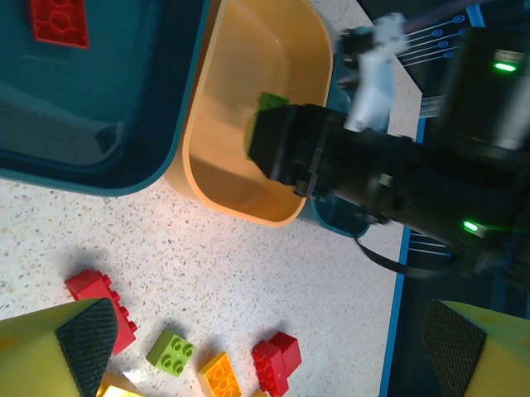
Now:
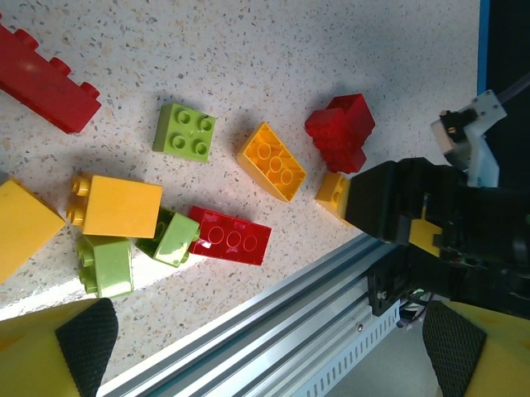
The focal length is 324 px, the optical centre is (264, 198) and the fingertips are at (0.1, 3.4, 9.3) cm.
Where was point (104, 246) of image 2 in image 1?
out of view
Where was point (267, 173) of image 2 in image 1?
[214, 389]
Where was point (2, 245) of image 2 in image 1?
out of view
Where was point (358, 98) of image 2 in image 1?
[294, 342]
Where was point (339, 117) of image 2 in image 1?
[277, 355]
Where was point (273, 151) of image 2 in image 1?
[224, 374]
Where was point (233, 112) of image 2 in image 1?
[207, 336]
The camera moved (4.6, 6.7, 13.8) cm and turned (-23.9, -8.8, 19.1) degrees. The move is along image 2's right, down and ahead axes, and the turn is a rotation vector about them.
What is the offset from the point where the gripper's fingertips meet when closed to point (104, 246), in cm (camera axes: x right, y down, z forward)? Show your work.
Match in image 1: out of view, so can't triangulate
Estimated depth: about 17.3 cm
Right of the camera = (x - centre x) * depth / focal length = (104 - 264) * 17.3 / 324 = -8.5 cm
Down from the camera = (y - centre y) * depth / focal length = (246 - 198) * 17.3 / 324 = 2.6 cm
From the fingertips = (right, down, depth) - fingertips = (-8.5, 2.6, 17.3) - (0.1, 3.4, 9.3) = (-8.6, -0.8, 8.0) cm
Between the fingers? no
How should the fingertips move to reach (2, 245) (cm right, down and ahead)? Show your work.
Match in image 1: out of view, so can't triangulate
Estimated depth: about 14.5 cm
Right of the camera: about -11.9 cm
Down from the camera: about 2.1 cm
From the fingertips = (right, down, depth) - fingertips = (-11.9, 2.1, 14.5) - (0.1, 3.4, 9.3) = (-12.0, -1.3, 5.2) cm
Between the fingers? no
